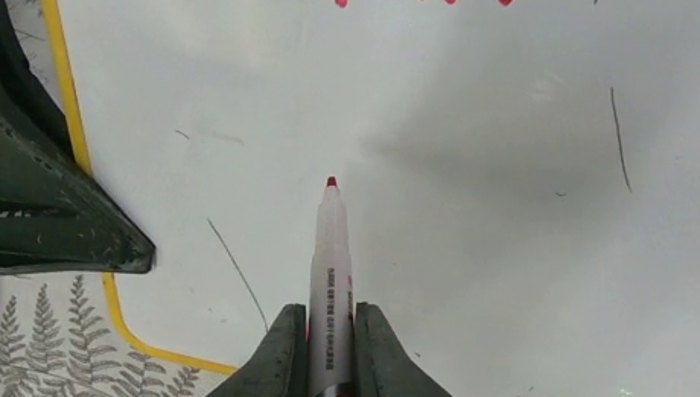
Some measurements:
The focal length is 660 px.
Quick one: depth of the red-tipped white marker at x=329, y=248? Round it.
Maybe 14 centimeters.
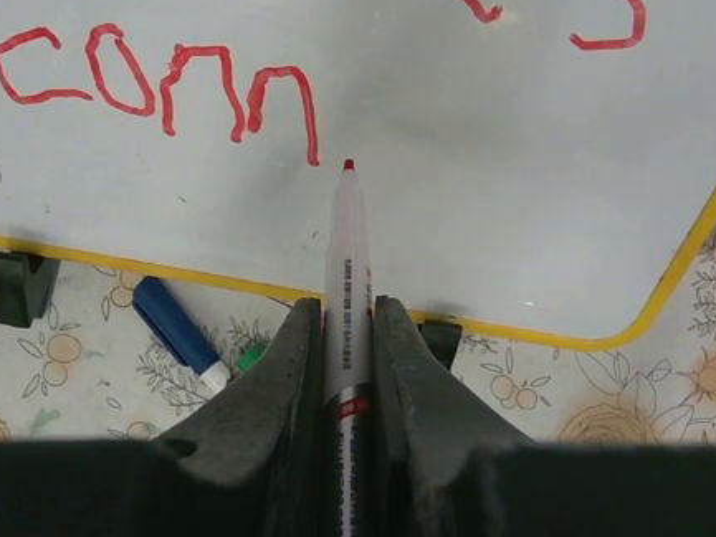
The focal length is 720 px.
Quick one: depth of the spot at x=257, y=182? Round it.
Maybe 23 centimeters.
